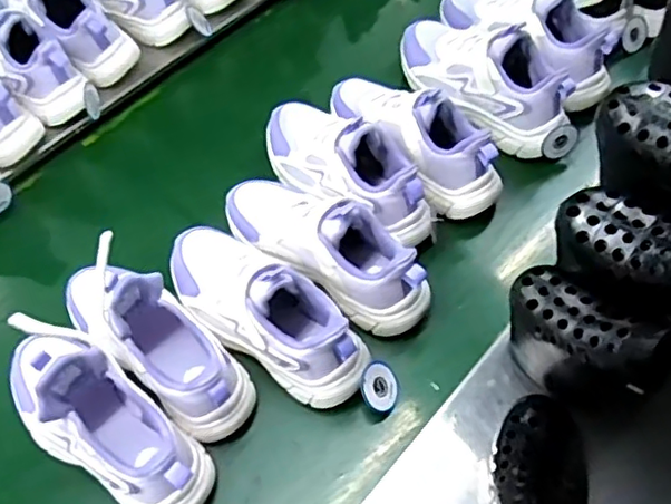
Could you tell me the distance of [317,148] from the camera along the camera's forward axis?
75.6 cm

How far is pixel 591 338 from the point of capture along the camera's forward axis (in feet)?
1.64

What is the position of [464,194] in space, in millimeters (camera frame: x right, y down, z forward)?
(142, -63, 756)

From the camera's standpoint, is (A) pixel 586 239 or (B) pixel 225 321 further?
(B) pixel 225 321

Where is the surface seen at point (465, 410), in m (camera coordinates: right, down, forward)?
(0.118, 0.144, 0.622)

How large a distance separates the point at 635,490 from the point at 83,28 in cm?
75.5

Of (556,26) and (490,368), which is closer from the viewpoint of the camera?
(490,368)

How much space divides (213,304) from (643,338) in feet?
1.30

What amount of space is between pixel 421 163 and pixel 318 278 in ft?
0.57

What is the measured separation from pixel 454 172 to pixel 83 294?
405mm

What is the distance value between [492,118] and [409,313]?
27.8 cm

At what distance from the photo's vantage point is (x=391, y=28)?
0.96 meters

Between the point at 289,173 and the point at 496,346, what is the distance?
0.31m

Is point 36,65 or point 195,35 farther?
point 195,35

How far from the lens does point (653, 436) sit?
613 millimetres

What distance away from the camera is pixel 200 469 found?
1.975ft

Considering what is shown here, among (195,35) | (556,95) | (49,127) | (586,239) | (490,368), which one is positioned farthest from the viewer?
(195,35)

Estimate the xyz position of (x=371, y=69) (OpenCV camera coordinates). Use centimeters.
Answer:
(4.8, -24.1, 90.4)

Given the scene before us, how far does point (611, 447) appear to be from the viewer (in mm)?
595

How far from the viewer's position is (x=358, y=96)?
32.17 inches

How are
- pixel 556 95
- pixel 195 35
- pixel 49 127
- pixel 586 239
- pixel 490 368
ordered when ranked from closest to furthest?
pixel 586 239 → pixel 490 368 → pixel 556 95 → pixel 49 127 → pixel 195 35

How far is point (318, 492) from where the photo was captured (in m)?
0.63

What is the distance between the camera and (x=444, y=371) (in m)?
0.69
